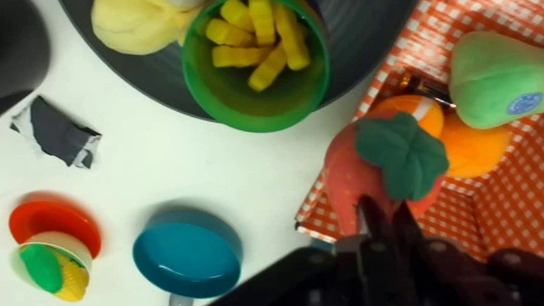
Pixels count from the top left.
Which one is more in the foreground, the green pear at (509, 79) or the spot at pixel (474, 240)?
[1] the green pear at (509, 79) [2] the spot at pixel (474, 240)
1
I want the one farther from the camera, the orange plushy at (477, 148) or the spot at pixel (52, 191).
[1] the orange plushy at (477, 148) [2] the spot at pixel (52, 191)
2
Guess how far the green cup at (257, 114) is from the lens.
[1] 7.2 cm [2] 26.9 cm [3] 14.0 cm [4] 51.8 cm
2
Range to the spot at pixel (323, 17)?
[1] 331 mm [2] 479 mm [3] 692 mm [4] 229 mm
1
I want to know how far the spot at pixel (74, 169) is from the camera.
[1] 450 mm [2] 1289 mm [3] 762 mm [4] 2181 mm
1
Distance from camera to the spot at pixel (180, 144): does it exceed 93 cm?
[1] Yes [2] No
2
